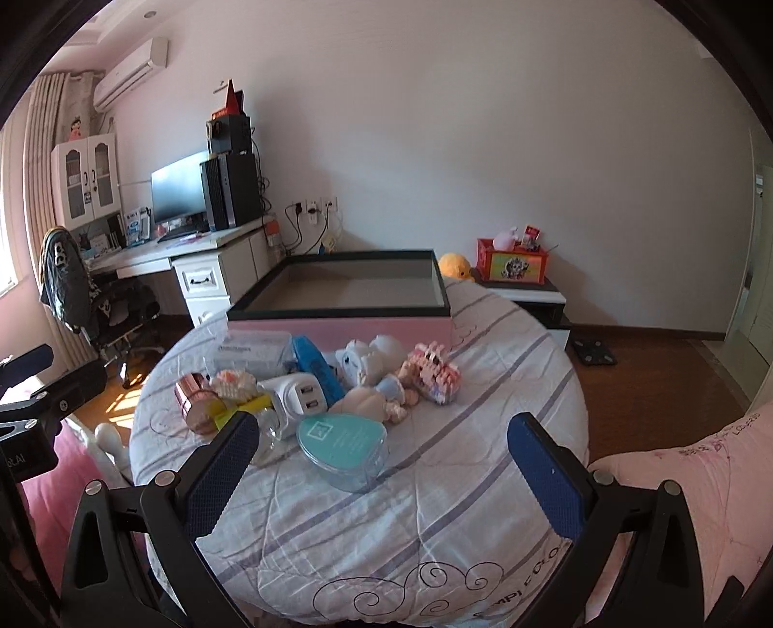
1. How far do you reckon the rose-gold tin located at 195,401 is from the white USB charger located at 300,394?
10.8 centimetres
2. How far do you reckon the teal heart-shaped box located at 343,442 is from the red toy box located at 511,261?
130.9 centimetres
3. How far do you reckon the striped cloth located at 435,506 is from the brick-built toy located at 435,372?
11.6 centimetres
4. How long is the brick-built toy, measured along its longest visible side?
6.2 centimetres
